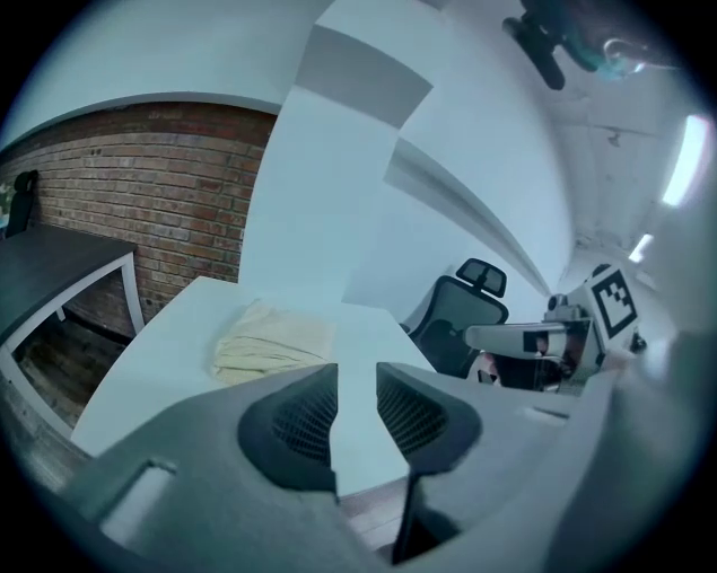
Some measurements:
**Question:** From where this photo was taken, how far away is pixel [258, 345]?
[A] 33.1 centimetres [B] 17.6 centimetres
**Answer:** [A] 33.1 centimetres

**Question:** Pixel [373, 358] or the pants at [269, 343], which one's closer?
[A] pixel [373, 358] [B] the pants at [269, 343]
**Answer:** [B] the pants at [269, 343]

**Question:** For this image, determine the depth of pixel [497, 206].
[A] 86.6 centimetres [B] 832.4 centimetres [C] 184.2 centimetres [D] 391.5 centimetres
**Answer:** [A] 86.6 centimetres

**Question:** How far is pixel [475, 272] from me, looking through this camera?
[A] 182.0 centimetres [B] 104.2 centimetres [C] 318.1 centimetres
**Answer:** [B] 104.2 centimetres

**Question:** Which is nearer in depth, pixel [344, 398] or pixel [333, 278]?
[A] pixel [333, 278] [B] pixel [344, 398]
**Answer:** [B] pixel [344, 398]

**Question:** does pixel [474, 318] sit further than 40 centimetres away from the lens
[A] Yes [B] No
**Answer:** [A] Yes

